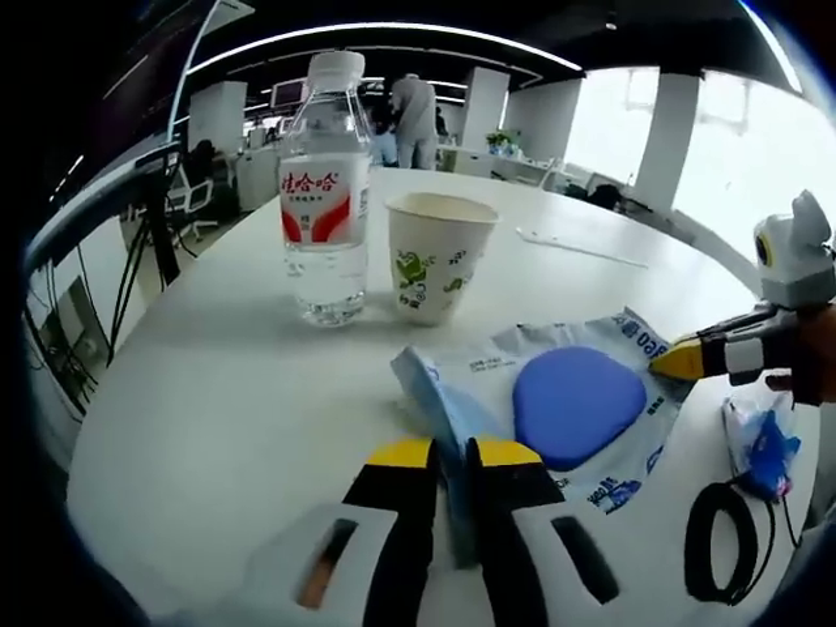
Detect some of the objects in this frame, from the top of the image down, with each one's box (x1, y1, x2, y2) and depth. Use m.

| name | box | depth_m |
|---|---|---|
| clear plastic water bottle | [280, 51, 371, 327] | 0.115 |
| green potted plant | [486, 129, 513, 154] | 2.781 |
| white office chair | [562, 162, 593, 188] | 3.088 |
| white office chair | [585, 172, 624, 195] | 2.329 |
| paper cup | [387, 193, 499, 325] | 0.156 |
| blue clay piece | [513, 346, 647, 472] | 0.142 |

